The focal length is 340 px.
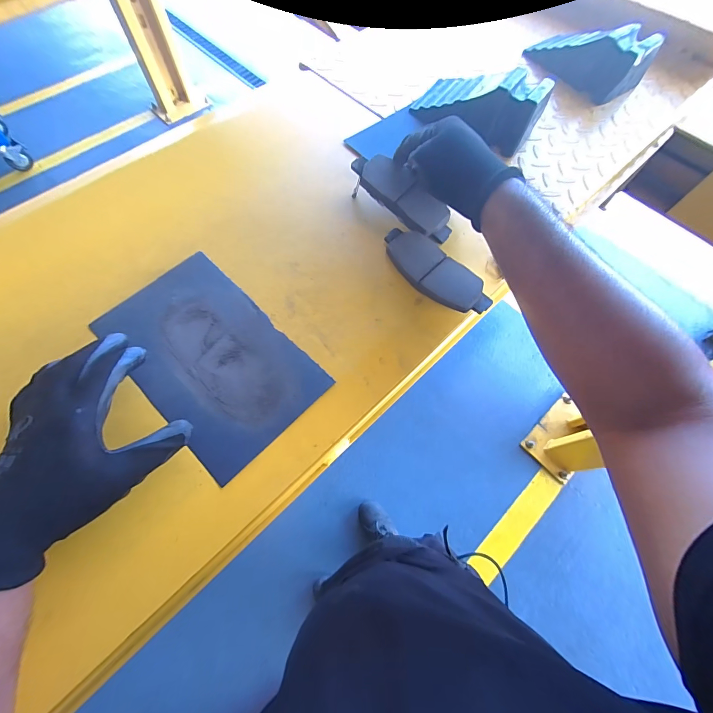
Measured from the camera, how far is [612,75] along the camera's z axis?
518mm

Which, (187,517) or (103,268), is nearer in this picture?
(187,517)

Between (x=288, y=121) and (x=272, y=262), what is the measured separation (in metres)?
0.25

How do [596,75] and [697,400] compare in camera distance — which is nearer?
[697,400]

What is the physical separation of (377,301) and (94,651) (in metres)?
0.39

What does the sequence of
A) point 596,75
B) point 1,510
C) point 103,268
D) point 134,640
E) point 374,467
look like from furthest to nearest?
point 374,467, point 596,75, point 103,268, point 134,640, point 1,510

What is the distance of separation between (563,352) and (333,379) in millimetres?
209

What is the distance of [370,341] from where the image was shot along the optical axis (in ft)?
1.20

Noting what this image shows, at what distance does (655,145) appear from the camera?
0.58 meters

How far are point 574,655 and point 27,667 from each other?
1506 mm

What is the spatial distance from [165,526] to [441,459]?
1.26m

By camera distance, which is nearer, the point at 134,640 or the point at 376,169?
the point at 134,640

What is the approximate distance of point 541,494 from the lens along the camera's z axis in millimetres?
1375

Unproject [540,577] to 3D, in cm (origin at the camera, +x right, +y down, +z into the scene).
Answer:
(67.8, 81.7, 126.3)

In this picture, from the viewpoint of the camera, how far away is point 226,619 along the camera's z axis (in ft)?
3.88

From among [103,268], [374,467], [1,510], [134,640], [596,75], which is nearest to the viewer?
[1,510]

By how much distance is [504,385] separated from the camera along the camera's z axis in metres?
1.50

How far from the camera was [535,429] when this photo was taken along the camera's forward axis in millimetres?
1455

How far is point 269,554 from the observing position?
4.024 ft

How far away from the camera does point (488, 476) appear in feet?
4.52

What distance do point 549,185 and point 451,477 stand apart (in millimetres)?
1163

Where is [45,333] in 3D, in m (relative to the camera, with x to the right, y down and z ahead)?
(-0.325, -0.024, 0.357)

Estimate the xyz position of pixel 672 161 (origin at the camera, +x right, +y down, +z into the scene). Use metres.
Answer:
(0.605, -0.373, 0.656)
